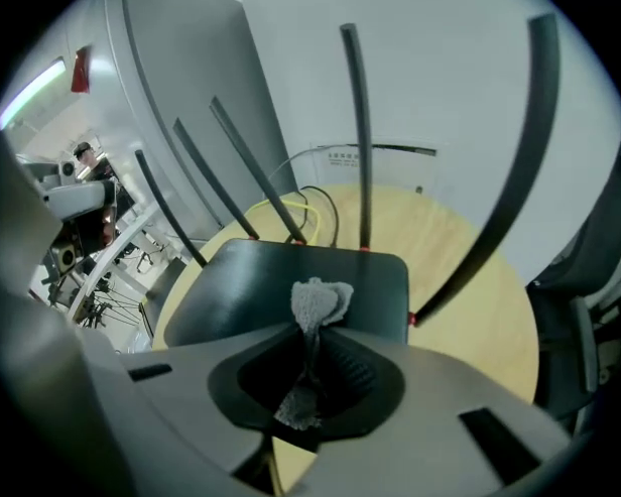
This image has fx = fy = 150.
**Question:** which is nearer, pixel 361,177 or pixel 292,256
**Answer:** Pixel 361,177

**Question:** which is nearer, pixel 252,222 or pixel 235,262
**Answer:** Pixel 235,262

**Question:** which is nearer, pixel 216,219 or pixel 443,230
**Answer:** Pixel 443,230

